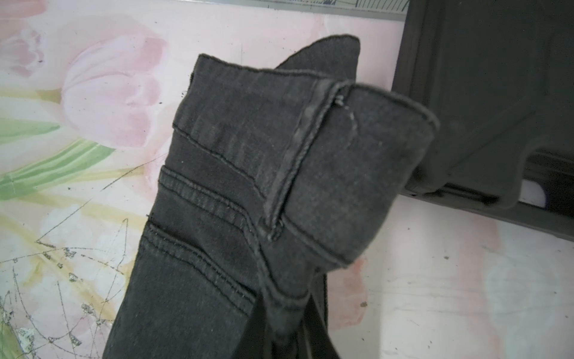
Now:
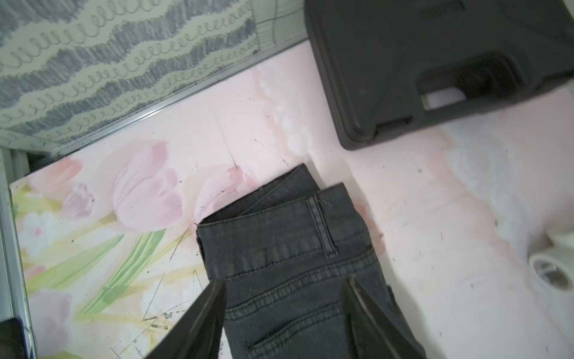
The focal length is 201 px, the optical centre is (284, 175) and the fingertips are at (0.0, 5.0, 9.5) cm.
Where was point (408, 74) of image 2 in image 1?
[525, 141]
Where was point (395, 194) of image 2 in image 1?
[404, 268]
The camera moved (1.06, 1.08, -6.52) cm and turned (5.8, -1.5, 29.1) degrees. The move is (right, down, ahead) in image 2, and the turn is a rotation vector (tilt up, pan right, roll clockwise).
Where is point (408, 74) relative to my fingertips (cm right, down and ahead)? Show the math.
In image 1: (525, 141)
Lens distortion: small
Corrected for the turn = (525, 141) rotated by (-5.8, 1.5, -29.1) degrees = (486, 48)
Parallax in x = 486 − 408 = 78 px
Pixels from centre = 486 − 284 = 202 px
Depth = (focal length × move right − pixels from centre × move ahead) / parallax = (201 × 1.06 − 202 × (-6.52)) / 78 = (213.06 − (-1317.04)) / 78 = 1530.1 / 78 = 19.6 cm
Right of the camera ≈ 12.2 cm
Down from the camera ≈ -9.3 cm
From the fingertips = (right, down, depth) − fingertips = (12.2, -9.3, 19.6) − (0.0, 5.0, 9.5) = (12.2, -14.3, 10.1) cm
Between the fingers? no
